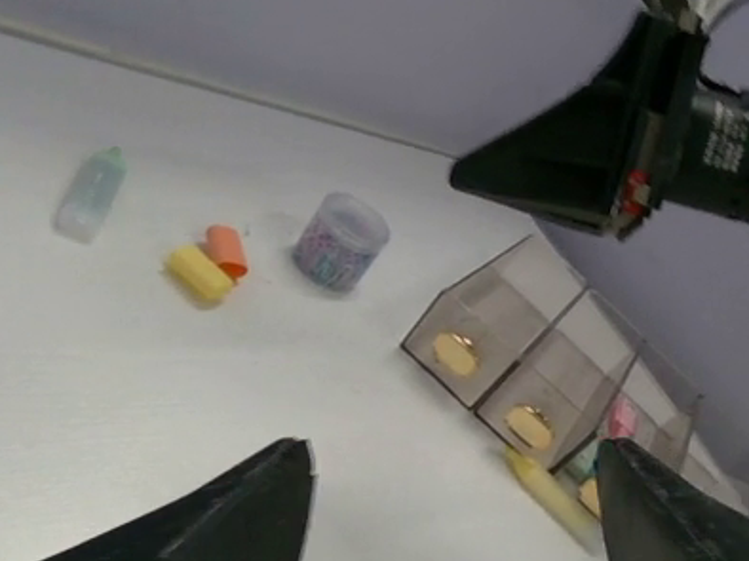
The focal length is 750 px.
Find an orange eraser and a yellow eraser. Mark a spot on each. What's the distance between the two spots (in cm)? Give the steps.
Orange eraser: pixel (223, 244), depth ≈ 51.8 cm
Yellow eraser: pixel (185, 263), depth ≈ 48.5 cm
Gap in the image plane ≈ 2.3 cm
Depth gap = 51.8 − 48.5 = 3.3 cm
Distance = √(gap in the image plane² + depth gap²) = √(2.3² + 3.3²) = 4.0 cm
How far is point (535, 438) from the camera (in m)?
0.562
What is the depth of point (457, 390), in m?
0.585
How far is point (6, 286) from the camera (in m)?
0.406
